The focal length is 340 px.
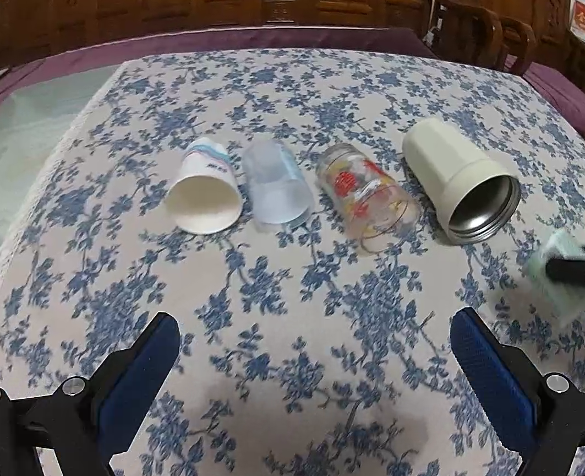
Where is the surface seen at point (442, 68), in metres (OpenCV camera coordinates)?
(0.323, -0.368, 0.618)

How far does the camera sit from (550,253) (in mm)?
189

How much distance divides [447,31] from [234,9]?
79.5 centimetres

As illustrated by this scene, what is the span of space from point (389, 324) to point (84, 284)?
28.2cm

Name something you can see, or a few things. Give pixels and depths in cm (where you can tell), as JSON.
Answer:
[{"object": "white paper cup", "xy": [207, 196], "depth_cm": 29.8}, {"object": "blue floral cloth", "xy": [289, 367], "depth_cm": 24.3}, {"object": "clear blue cup", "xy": [275, 188]}, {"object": "printed glass", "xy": [366, 196]}, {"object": "cream steel-lined tumbler", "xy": [463, 180], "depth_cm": 27.0}]

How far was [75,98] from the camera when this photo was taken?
522 mm

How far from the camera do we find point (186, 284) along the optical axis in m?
0.286

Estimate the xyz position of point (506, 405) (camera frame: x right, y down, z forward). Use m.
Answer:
(0.056, 0.046, 0.069)

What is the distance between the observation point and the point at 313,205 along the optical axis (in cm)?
34.9

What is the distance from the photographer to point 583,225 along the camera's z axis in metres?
0.337

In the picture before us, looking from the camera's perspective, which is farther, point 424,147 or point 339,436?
point 424,147

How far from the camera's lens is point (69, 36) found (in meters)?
1.058

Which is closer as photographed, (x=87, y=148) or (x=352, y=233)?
(x=352, y=233)

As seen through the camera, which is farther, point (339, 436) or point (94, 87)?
point (94, 87)

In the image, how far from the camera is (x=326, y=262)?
0.302 m

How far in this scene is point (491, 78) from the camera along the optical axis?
2.024ft

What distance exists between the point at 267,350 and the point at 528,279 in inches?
10.62

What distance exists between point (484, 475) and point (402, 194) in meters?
0.247
